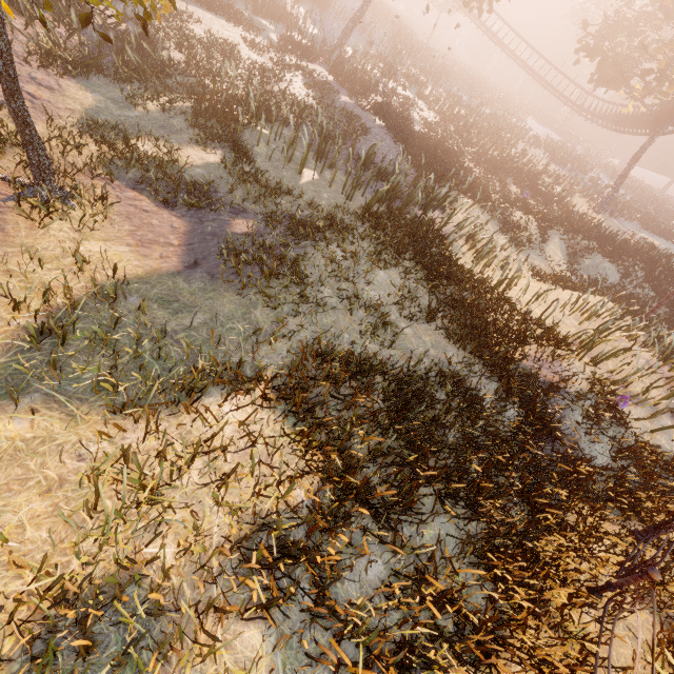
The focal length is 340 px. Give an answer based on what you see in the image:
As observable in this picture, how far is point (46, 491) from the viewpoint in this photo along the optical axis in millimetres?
2848

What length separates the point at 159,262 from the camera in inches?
216

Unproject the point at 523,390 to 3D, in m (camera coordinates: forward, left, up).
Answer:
(7.70, -4.27, -1.22)

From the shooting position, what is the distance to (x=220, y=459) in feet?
11.3

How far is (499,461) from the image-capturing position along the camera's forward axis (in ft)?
20.3

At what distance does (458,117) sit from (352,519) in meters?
32.6

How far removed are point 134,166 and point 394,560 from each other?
8662 mm

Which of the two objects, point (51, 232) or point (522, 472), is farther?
point (522, 472)

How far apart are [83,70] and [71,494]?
34.7 feet

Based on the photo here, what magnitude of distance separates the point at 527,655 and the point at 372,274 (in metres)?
6.82

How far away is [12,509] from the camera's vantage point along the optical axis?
8.83 ft

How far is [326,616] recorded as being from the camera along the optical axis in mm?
2861

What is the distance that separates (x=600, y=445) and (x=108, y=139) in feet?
42.9

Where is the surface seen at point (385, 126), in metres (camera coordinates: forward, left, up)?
(17.08, -2.48, 10.65)

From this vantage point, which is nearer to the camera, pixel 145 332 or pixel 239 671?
pixel 239 671

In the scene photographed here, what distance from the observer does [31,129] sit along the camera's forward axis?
5086mm

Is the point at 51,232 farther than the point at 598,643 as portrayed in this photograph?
Yes

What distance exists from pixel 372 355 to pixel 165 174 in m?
5.74

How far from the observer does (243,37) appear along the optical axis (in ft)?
52.5

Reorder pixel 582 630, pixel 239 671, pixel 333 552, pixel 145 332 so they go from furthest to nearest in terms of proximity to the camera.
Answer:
pixel 582 630, pixel 145 332, pixel 333 552, pixel 239 671

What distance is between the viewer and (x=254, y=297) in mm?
5664

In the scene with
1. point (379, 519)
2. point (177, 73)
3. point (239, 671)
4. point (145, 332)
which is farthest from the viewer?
point (177, 73)

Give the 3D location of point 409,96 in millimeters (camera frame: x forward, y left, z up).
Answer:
(24656, -5278, 17606)
